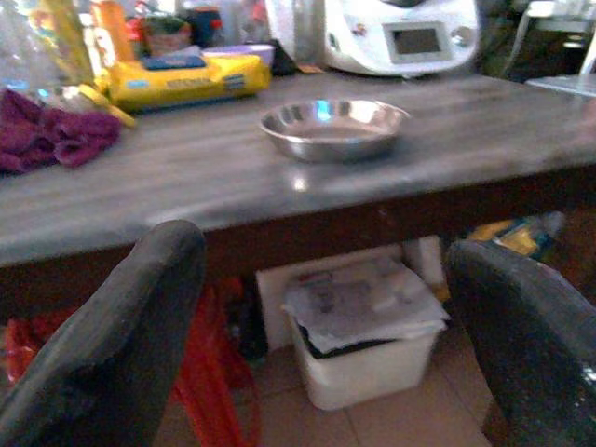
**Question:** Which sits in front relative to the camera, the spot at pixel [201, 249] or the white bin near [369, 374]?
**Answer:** The spot at pixel [201, 249] is closer to the camera.

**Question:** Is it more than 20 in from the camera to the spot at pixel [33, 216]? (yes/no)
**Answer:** No

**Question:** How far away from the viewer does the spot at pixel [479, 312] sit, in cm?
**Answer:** That's 8.6 cm.

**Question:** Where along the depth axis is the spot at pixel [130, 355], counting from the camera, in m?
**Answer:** It's roughly 0.060 m from the lens.

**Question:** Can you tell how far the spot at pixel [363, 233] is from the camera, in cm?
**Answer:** Maybe 34.5 cm.

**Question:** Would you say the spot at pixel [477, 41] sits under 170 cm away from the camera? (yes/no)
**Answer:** Yes

